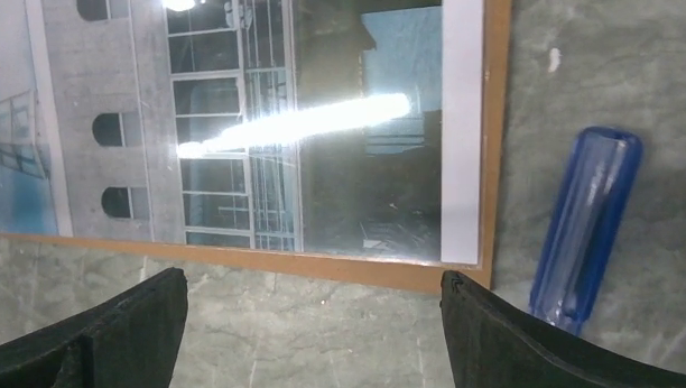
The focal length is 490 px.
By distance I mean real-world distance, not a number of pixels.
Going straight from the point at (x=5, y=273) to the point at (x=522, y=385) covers 32.3 centimetres.
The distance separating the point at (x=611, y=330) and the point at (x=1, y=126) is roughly 31.7 centimetres.
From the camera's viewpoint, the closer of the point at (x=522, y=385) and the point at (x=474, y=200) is the point at (x=522, y=385).
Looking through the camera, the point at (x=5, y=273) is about 29.5 centimetres away.
